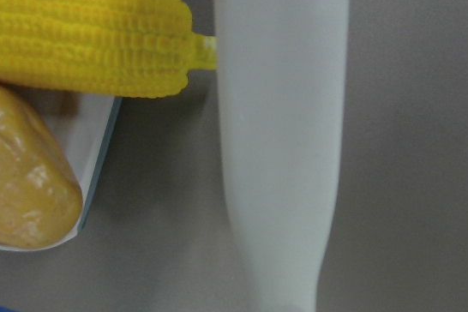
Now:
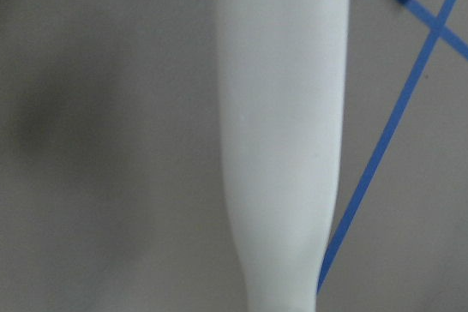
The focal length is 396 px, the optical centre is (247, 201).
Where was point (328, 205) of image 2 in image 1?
moved
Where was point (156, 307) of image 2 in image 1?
[386, 284]
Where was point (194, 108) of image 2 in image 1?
[430, 88]
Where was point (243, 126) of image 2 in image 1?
moved
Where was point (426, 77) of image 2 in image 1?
out of view
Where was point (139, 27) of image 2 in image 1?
[384, 13]
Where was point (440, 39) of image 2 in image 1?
out of view
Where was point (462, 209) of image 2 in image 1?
out of view
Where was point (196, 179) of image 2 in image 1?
[429, 159]
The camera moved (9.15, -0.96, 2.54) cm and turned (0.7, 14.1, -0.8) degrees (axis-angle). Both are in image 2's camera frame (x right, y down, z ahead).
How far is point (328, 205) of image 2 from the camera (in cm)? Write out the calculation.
In image 1: it moved, so can't triangulate
Estimated depth ≈ 14.1 cm
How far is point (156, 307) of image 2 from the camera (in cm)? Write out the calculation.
In image 1: (386, 284)
Lens distortion: small
Without the rotation = (386, 284) rotated by (-0.7, -14.1, 0.8) degrees = (282, 286)
Disparity in x = 282 - 156 = 126 px
Pixels from centre = 282 - 247 = 35 px
Depth = (focal length * move right - pixels from centre * move ahead) / disparity = (396 * 9.15 - 35 * 2.54) / 126 = (3623.4 - 88.9) / 126 = 3534.5 / 126 = 28.1 cm
